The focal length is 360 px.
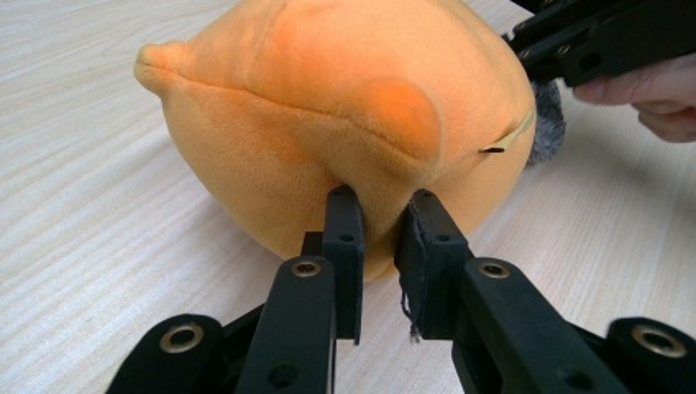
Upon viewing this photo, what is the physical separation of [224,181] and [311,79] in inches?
1.55

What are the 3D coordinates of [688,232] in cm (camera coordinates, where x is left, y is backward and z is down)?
(-21.8, -22.7, 2.2)

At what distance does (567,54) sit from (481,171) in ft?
0.331

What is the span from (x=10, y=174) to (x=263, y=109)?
0.152m

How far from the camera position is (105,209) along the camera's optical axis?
6.40 inches

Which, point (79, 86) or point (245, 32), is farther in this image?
point (79, 86)

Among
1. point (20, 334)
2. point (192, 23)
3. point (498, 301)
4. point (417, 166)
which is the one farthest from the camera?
point (192, 23)

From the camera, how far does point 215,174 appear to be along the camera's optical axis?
10.2 centimetres

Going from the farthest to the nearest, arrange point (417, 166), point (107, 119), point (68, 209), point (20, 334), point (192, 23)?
point (192, 23) → point (107, 119) → point (68, 209) → point (20, 334) → point (417, 166)

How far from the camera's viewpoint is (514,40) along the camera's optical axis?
8.33 inches

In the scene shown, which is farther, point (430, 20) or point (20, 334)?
point (20, 334)

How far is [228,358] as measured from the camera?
6.2 centimetres

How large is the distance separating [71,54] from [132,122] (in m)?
0.068

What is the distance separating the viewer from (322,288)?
0.065 meters

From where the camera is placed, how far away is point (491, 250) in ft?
0.626

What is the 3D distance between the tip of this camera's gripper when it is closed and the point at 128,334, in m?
0.107

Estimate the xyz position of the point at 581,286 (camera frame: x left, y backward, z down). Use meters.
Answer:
(-0.125, -0.189, 0.048)

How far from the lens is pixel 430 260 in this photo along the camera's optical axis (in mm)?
75

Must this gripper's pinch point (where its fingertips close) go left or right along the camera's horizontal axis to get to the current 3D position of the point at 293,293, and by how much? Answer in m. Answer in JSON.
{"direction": "left", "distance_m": 0.019}

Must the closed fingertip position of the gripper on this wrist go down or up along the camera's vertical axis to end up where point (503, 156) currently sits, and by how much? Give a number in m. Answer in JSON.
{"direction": "up", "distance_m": 0.020}

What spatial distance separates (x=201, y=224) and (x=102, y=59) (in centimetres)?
13.3

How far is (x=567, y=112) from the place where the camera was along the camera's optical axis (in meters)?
0.276

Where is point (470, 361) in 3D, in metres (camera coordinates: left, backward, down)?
(-0.024, -0.069, 0.032)

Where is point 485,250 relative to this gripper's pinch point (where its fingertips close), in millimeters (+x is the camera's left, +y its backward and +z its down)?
(-64, -77, 21)

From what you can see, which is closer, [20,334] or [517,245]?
[20,334]

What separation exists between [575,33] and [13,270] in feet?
0.867

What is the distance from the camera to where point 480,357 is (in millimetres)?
69
